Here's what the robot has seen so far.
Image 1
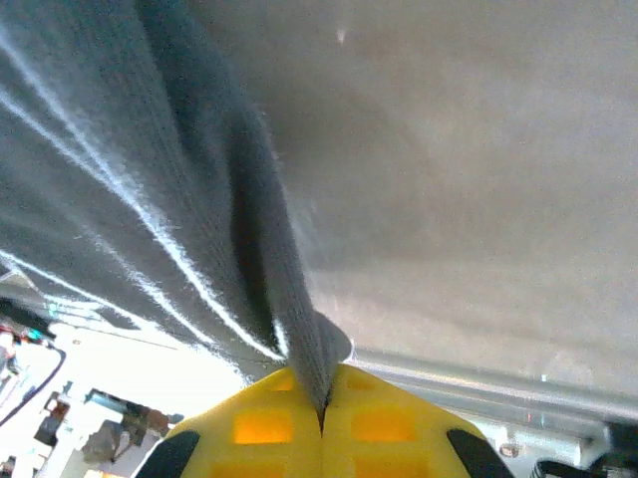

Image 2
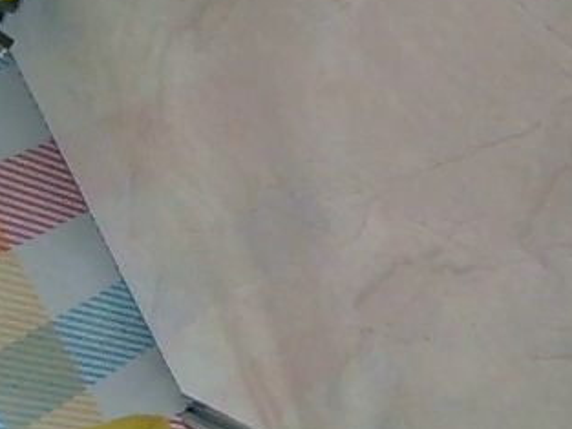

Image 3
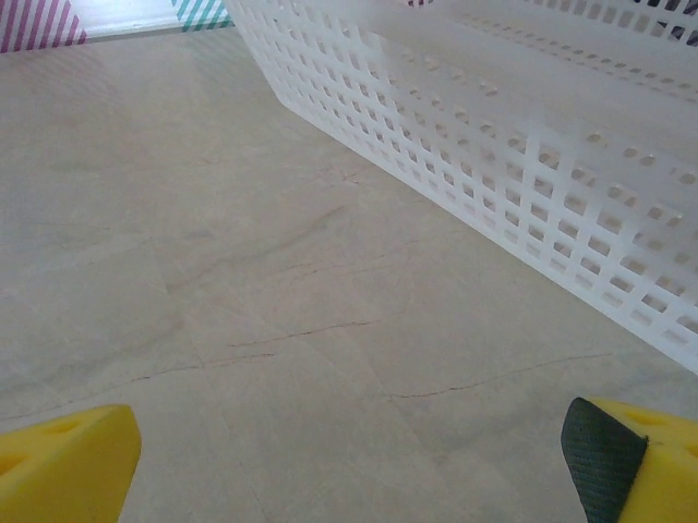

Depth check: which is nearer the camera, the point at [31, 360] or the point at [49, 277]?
The point at [31, 360]
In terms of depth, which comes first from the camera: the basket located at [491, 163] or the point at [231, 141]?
The basket located at [491, 163]
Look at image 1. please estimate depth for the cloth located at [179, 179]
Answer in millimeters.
71 millimetres
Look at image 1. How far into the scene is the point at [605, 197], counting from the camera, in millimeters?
64 millimetres
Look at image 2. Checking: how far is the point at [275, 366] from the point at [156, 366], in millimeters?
331 millimetres
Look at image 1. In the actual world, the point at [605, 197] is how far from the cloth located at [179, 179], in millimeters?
73 millimetres
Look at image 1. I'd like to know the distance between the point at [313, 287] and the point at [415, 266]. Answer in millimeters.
38 millimetres
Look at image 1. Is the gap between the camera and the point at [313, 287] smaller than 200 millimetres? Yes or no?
Yes
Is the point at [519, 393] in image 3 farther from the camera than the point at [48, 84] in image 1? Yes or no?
Yes
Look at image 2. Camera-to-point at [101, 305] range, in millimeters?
832 millimetres
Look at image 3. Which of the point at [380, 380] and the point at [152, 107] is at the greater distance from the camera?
The point at [152, 107]
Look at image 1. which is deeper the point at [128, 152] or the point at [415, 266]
The point at [415, 266]
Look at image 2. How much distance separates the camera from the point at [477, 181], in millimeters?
294 millimetres
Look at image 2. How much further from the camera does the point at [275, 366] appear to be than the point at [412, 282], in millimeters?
203 millimetres
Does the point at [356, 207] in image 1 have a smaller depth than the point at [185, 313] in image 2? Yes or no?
Yes
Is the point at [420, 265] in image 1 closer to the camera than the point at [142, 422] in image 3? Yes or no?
Yes
